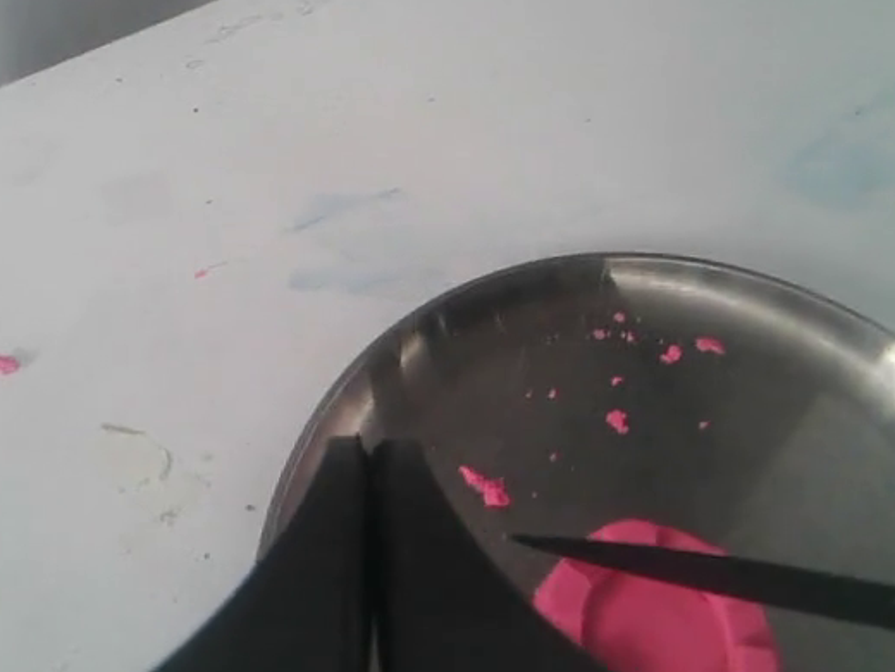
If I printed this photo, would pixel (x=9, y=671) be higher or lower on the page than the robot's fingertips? lower
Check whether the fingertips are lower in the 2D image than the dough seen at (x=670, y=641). no
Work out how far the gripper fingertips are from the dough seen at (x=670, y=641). 151 mm
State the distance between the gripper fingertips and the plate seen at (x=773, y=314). 252 mm
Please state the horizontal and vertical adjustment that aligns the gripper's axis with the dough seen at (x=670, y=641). 82 mm right; 100 mm down
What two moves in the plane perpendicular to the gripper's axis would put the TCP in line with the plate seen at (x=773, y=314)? 153 mm right; 54 mm down
